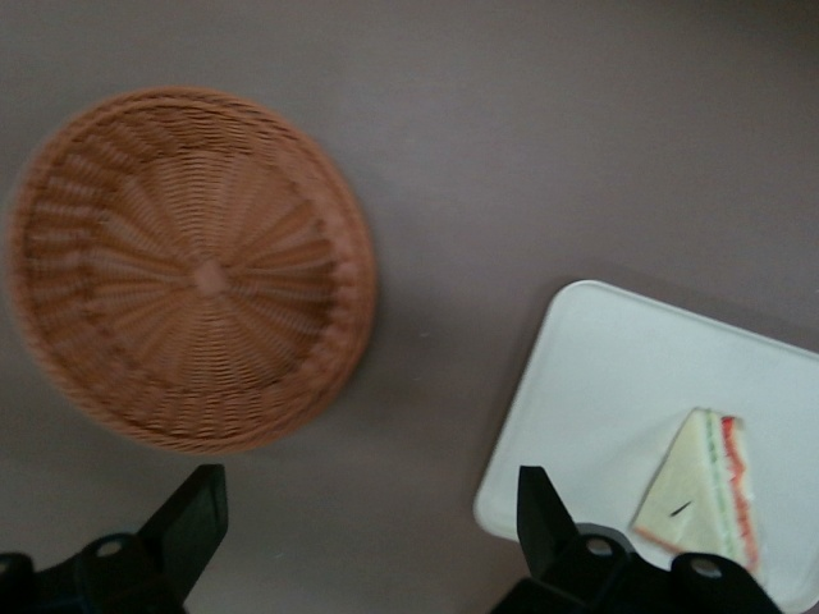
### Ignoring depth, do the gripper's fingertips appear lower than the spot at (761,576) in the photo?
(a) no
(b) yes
(a)

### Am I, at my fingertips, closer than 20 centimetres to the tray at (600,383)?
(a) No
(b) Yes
(a)

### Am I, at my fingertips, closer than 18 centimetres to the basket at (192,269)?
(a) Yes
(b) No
(b)

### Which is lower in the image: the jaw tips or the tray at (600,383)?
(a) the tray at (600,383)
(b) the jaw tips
(b)

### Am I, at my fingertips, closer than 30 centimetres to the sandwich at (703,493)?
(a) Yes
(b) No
(b)

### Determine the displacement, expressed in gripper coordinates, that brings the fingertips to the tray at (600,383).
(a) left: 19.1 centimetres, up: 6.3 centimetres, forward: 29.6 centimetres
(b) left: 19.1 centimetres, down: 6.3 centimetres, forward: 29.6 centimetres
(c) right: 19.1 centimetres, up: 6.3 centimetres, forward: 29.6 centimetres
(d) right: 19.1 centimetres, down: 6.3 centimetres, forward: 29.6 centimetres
(d)

